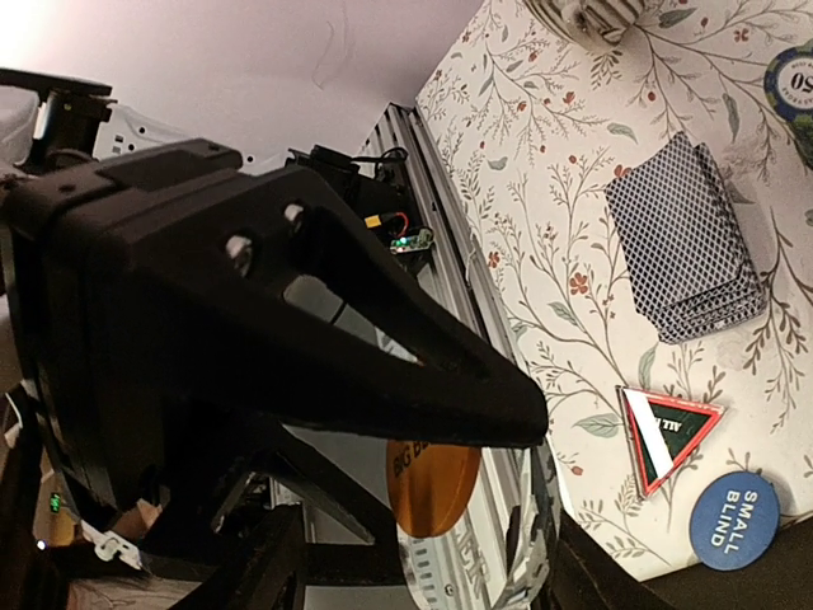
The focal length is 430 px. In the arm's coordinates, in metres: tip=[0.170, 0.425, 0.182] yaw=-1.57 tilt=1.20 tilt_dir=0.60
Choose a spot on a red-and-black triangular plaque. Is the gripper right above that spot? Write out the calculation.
Red-and-black triangular plaque: at (667, 426)
Spot straight below the gripper: (688, 477)
Error right in the picture ~ -0.007 m
Error up in the picture ~ 0.029 m
Picture right, in the arm's axes = (cos(yaw), sin(yaw)) = (cos(-1.57), sin(-1.57)) = (0.001, -1.000)
Picture up, in the arm's axes = (-sin(yaw), cos(yaw)) = (1.000, 0.001)
Move = error right * picture right + error up * picture up = -0.007 * (0.001, -1.000) + 0.029 * (1.000, 0.001) = (0.029, 0.007) m
New position = tip + move = (0.170, 0.425) + (0.029, 0.007) = (0.199, 0.432) m
Length of the move = sqrt(0.029**2 + 0.007**2) = 0.030 m
Lined up (within 0.02 m)? 0.030 >= 0.02, so no
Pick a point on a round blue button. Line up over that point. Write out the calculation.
Round blue button: at (734, 515)
Spot straight below the gripper: (688, 477)
Error right in the picture ~ 0.027 m
Error up in the picture ~ -0.023 m
Picture right, in the arm's axes = (cos(yaw), sin(yaw)) = (cos(-1.57), sin(-1.57)) = (0.001, -1.000)
Picture up, in the arm's axes = (-sin(yaw), cos(yaw)) = (1.000, 0.001)
Move = error right * picture right + error up * picture up = 0.027 * (0.001, -1.000) + (-0.023) * (1.000, 0.001) = (-0.023, -0.027) m
New position = tip + move = (0.170, 0.425) + (-0.023, -0.027) = (0.147, 0.398) m
Length of the move = sqrt((-0.023)**2 + (-0.027)**2) = 0.035 m
Lined up to begin with (within 0.02 m)? 0.035 >= 0.02, so no
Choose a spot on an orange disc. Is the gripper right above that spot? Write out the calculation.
Orange disc: at (430, 477)
Spot straight below the gripper: (688, 477)
Error right in the picture ~ 0.005 m, after correcting for the viewing angle (in raw pixels, the point is left of the landing spot)
Error up in the picture ~ 0.012 m
Picture right, in the arm's axes = (cos(yaw), sin(yaw)) = (cos(-1.57), sin(-1.57)) = (0.001, -1.000)
Picture up, in the arm's axes = (-sin(yaw), cos(yaw)) = (1.000, 0.001)
Move = error right * picture right + error up * picture up = 0.005 * (0.001, -1.000) + 0.012 * (1.000, 0.001) = (0.012, -0.005) m
New position = tip + move = (0.170, 0.425) + (0.012, -0.005) = (0.182, 0.420) m
Length of the move = sqrt(0.012**2 + (-0.005)**2) = 0.013 m
Lined up (within 0.02 m)? 0.013 < 0.02, so yes
